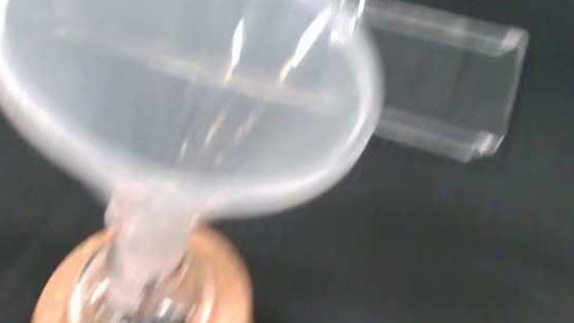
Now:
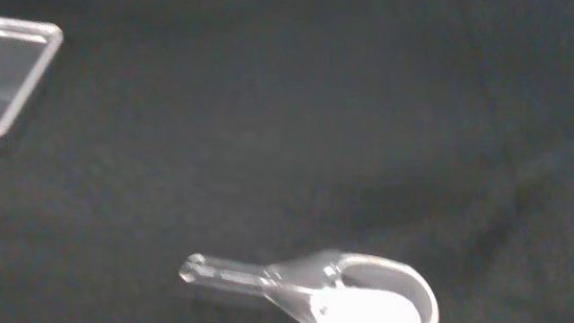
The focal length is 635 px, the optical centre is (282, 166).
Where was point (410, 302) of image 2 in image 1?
out of view
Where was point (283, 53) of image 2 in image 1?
out of view
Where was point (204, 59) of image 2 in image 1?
out of view
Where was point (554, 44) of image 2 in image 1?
out of view
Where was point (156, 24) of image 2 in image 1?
out of view
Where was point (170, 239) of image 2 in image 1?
out of view
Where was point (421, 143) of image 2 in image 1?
out of view
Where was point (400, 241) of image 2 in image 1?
out of view
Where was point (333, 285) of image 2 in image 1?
out of view
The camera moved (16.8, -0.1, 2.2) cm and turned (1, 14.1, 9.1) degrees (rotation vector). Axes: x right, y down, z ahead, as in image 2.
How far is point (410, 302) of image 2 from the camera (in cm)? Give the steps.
Same point in image 1: out of view, so can't triangulate
Depth by eye ≈ 27.6 cm
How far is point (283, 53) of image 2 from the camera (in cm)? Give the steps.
Same point in image 1: out of view, so can't triangulate
Depth by eye ≈ 39.8 cm
